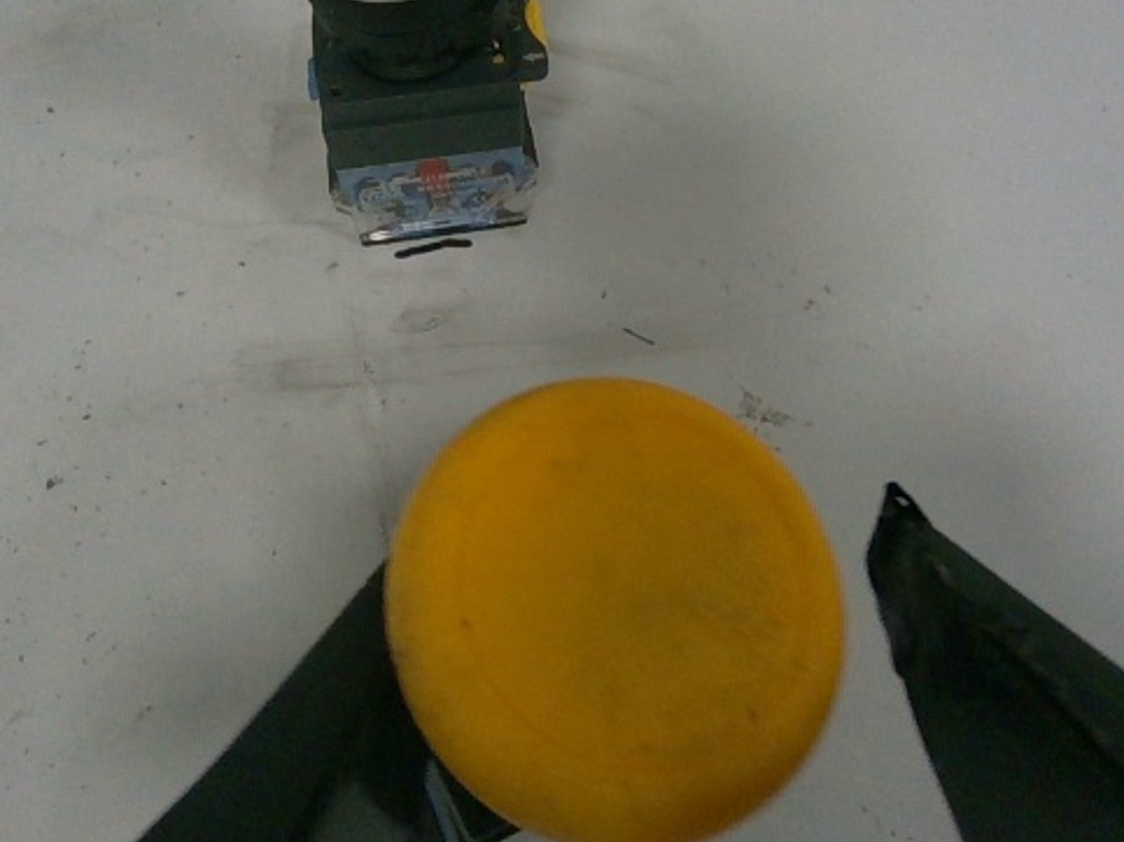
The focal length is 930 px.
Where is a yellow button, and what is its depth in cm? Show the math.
Pixel: (616, 595)
Endpoints: (448, 447), (783, 782)
Span in the image = √((783 − 448)² + (782 − 447)²) = 474 px
Real span ≈ 3.7 cm
Depth = focal length × real span ÷ span in the image = 930 × 3.7 ÷ 474 = 7.3 cm
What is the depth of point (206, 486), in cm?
15.5
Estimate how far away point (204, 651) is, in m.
0.144
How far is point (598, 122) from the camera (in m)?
0.188
